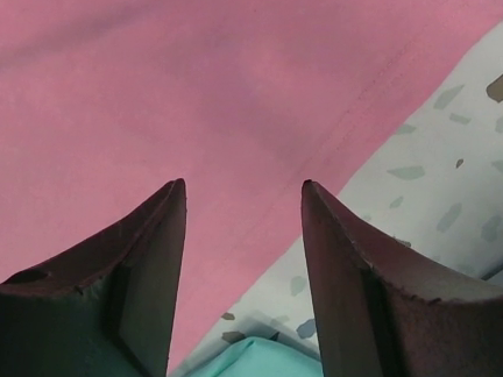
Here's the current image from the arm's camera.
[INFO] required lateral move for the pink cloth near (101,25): left
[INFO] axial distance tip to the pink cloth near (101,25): 6.0 centimetres
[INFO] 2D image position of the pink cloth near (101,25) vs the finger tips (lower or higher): higher
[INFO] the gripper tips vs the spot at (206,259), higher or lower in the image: higher
